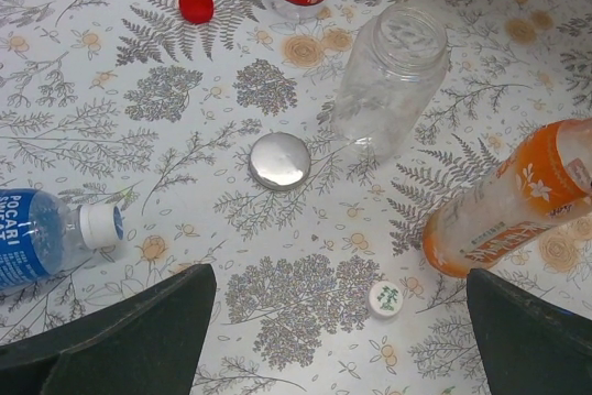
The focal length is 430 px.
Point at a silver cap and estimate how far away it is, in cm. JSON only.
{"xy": [280, 157], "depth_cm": 37.1}
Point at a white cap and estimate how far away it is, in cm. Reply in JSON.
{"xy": [99, 220], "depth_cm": 29.2}
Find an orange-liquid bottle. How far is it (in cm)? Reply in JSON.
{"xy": [539, 190], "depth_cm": 23.5}
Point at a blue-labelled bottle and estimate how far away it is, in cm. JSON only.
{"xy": [47, 238], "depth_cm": 28.2}
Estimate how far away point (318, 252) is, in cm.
36.1
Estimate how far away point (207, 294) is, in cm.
14.6
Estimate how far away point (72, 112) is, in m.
0.360
